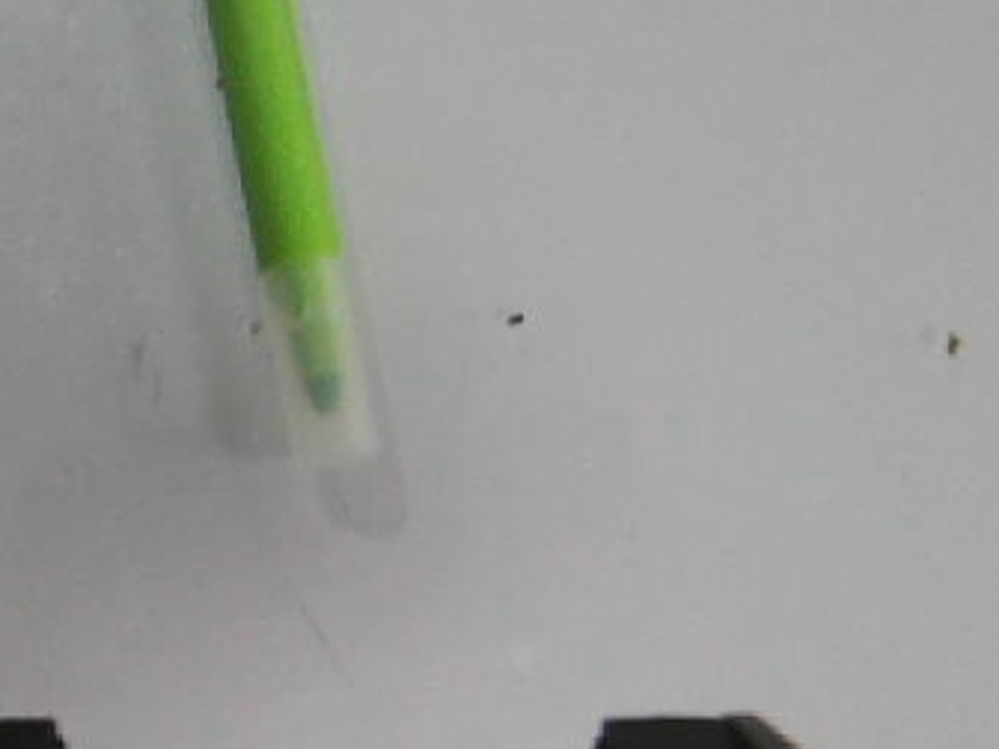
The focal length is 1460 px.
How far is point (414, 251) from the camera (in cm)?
26.8
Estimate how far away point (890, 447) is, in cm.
26.9
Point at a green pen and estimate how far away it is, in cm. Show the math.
Position in the image: (310, 212)
Endpoints: (230, 115), (315, 99)
Apparent size = sqrt((315 - 230)**2 + (115 - 99)**2) = 86 px
Physical size ~ 1.5 cm
Distance = focal length * physical size / apparent size = 1460 * 1.5 / 86 = 25.5 cm
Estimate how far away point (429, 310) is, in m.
0.27
